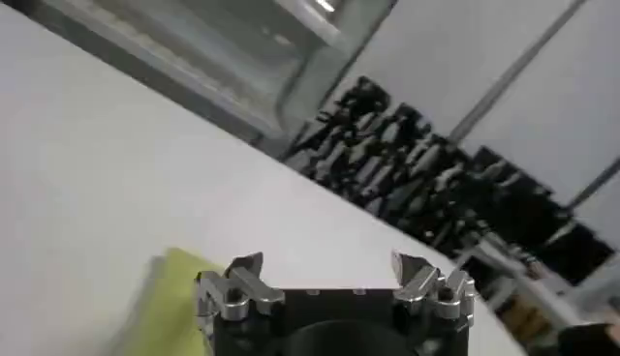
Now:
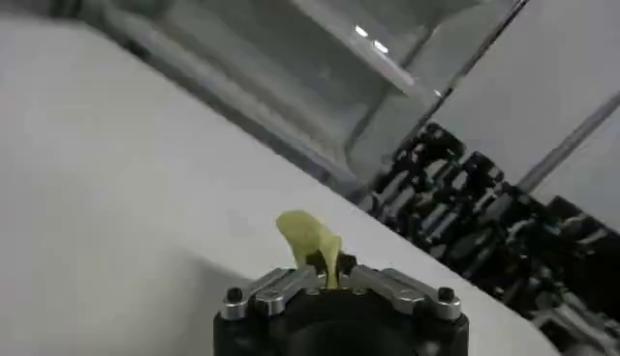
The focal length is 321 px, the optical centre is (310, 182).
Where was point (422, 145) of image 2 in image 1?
[354, 99]
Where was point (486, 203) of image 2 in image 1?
[418, 155]
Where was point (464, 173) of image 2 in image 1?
[394, 125]
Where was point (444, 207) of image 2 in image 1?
[377, 160]
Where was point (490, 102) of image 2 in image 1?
[420, 56]
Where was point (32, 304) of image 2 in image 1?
out of view
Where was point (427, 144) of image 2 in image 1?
[358, 98]
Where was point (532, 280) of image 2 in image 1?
[458, 223]
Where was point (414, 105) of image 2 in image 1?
[336, 56]
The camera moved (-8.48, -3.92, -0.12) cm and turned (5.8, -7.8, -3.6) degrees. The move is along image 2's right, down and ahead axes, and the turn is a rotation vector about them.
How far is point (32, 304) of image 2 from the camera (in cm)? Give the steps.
Same point in image 1: out of view, so can't triangulate
Estimated depth ≈ 16.9 cm
